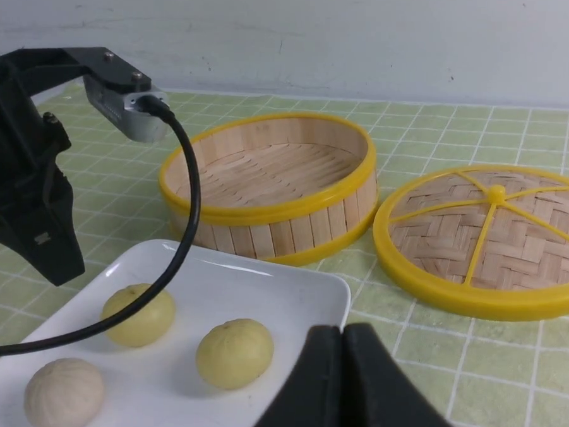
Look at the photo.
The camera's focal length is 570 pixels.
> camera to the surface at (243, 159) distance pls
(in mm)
651 mm
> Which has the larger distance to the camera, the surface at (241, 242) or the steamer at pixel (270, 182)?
The steamer at pixel (270, 182)
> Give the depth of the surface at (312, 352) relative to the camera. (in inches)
4.0 in
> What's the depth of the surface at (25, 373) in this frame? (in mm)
449 mm
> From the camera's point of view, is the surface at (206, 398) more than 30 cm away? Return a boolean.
True
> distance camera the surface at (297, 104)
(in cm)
87.3 cm
